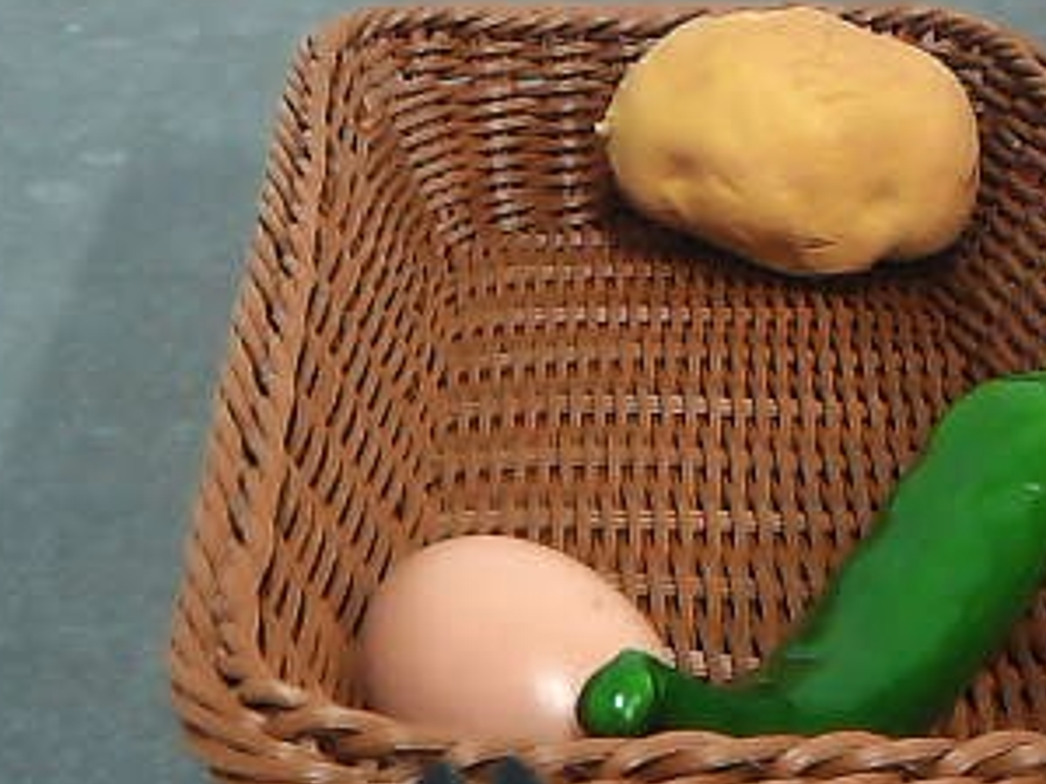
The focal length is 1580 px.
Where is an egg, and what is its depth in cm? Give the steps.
Position in the image: (488, 628)
Edge pixels: (362, 638), (659, 638)
Apparent size = 659 − 362 = 297 px
Actual size ≈ 4.8 cm
Distance from the camera = focal length × actual size / apparent size = 1580 × 4.8 / 297 = 25.5 cm
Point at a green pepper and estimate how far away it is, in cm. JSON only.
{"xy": [967, 540], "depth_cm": 27.8}
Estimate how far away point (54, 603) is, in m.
0.32
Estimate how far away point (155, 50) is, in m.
0.58
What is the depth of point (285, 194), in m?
0.34
